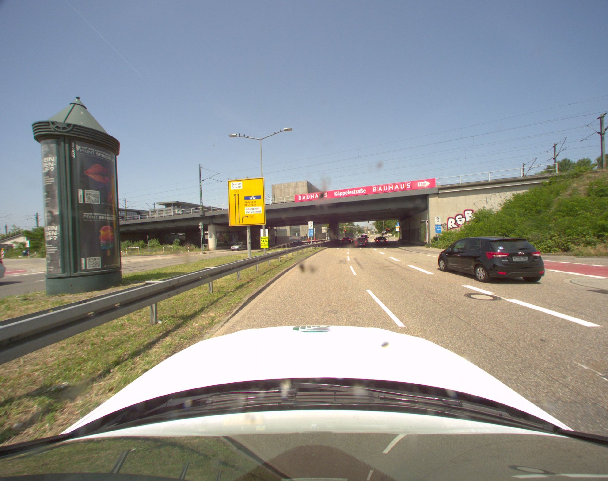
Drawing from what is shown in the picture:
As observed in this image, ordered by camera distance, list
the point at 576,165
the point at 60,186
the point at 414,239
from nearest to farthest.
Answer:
the point at 60,186
the point at 576,165
the point at 414,239

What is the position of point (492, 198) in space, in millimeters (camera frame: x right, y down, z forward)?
(19307, -4164, 23855)

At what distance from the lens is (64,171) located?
232 inches

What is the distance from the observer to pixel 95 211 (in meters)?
6.25

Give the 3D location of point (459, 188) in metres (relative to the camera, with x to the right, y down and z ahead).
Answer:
(16.38, -5.48, 24.69)

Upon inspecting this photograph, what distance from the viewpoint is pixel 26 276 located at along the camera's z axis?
30.0 ft

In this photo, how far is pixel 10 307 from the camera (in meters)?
4.84

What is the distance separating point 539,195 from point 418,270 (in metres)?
16.4

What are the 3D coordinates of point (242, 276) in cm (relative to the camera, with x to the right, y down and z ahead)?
(-256, 142, 883)

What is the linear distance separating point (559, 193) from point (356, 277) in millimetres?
21788

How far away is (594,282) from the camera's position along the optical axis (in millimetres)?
7330

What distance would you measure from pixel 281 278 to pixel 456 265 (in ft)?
23.7

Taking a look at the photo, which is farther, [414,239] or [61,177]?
[414,239]

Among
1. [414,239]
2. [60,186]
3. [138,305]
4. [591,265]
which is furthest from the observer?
[414,239]

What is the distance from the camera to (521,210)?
18.4 meters

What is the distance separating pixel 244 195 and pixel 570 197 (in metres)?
24.7

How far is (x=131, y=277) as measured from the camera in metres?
8.14

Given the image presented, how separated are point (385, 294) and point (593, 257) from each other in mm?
15565

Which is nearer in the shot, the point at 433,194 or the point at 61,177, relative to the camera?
the point at 61,177

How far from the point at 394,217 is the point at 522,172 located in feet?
72.1

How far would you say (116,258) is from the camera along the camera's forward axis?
679 centimetres

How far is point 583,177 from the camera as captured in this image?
19.8 metres

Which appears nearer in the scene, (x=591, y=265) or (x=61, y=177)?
(x=61, y=177)
